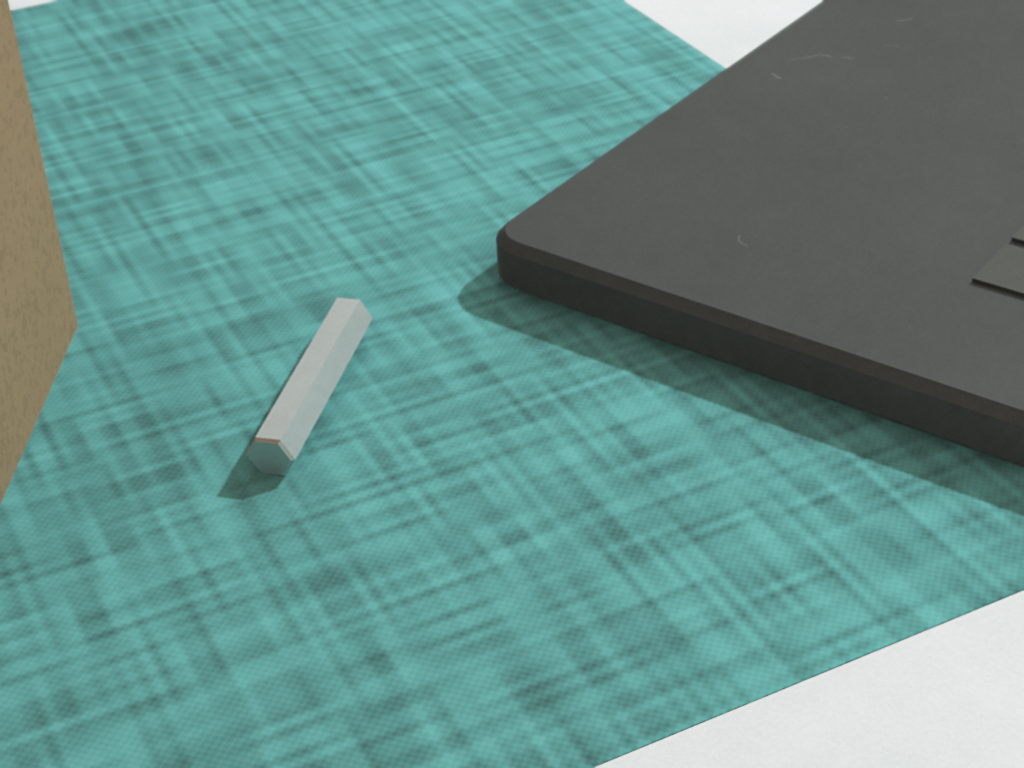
What's the 3D distance the surface at (x=315, y=419) to the surface at (x=9, y=687)? Reply in plain English.
Answer:
The distance separating the surface at (x=315, y=419) and the surface at (x=9, y=687) is roughly 78 millimetres.
Find the distance between the surface at (x=1002, y=93) and the camera. Reply in plain English.
Answer:
The range from the camera to the surface at (x=1002, y=93) is 417 millimetres.
What's farther from the viewpoint: the surface at (x=626, y=254) or the surface at (x=906, y=693)? Reply in plain English.
Answer:
Ranking the surface at (x=626, y=254) and the surface at (x=906, y=693) by depth, the farther comes out as the surface at (x=626, y=254).
Could you estimate how far the surface at (x=315, y=419) is from the camera? Reply in plain English.
Answer:
Looking through the camera, the surface at (x=315, y=419) is about 332 millimetres away.
The surface at (x=797, y=761) — depth? Reply in plain English.
Answer:
Looking through the camera, the surface at (x=797, y=761) is about 263 millimetres away.
From where this photo was taken, how far away is the surface at (x=966, y=596)? Reply in plain English.
Answer:
The surface at (x=966, y=596) lies at roughly 291 millimetres from the camera.
